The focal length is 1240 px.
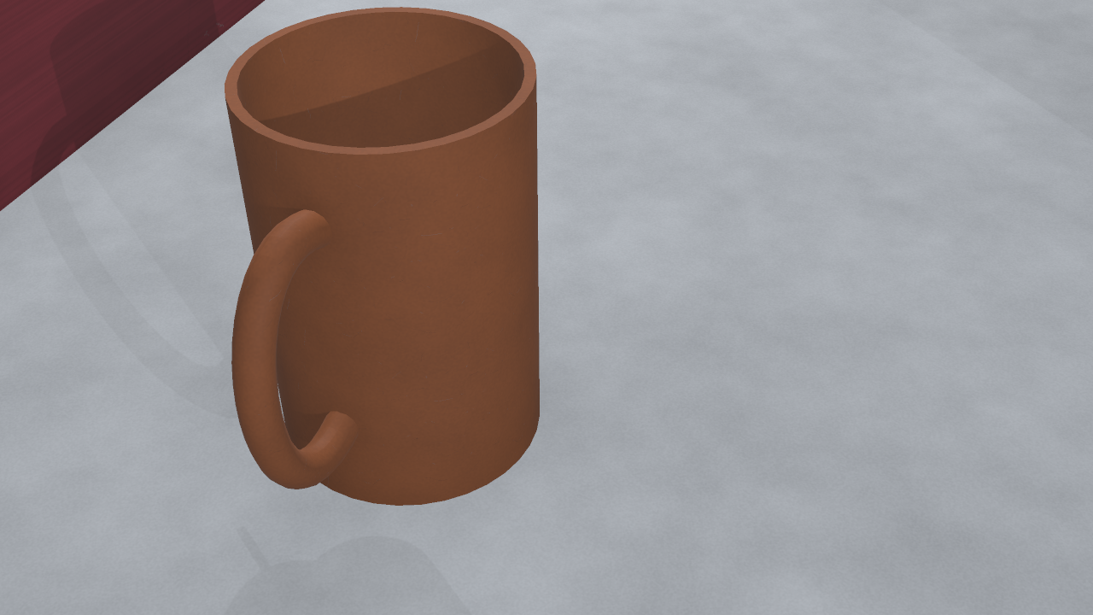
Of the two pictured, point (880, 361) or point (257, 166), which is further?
point (880, 361)

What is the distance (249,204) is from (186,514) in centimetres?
9.5

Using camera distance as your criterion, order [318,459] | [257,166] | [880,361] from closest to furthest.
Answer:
[257,166] < [318,459] < [880,361]

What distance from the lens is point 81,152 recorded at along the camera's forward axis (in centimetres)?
50.0

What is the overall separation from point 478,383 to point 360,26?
0.335 feet

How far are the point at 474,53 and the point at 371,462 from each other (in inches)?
4.51

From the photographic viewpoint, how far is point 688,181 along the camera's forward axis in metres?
0.481

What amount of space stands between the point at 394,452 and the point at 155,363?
106mm

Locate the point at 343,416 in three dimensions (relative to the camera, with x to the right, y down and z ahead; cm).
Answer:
(-5.4, 2.9, 33.1)

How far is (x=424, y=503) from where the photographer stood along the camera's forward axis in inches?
13.77

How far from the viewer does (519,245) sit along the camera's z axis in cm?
31.9

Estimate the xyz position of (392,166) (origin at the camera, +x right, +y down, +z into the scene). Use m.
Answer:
(-0.035, -0.032, 0.281)

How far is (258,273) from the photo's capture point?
276 millimetres

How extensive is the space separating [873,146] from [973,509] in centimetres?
19.6

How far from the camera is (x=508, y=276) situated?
0.319 metres

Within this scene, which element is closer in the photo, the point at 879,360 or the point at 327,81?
the point at 327,81

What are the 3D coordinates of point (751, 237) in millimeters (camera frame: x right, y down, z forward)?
(75, -26, 452)

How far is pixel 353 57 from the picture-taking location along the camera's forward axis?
0.342 metres

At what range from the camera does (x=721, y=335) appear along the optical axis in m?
0.408

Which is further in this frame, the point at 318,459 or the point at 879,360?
the point at 879,360

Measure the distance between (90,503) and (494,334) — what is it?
5.00 inches

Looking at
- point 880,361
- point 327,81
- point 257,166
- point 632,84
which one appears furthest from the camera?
point 632,84

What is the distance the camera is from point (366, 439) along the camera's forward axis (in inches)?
13.17
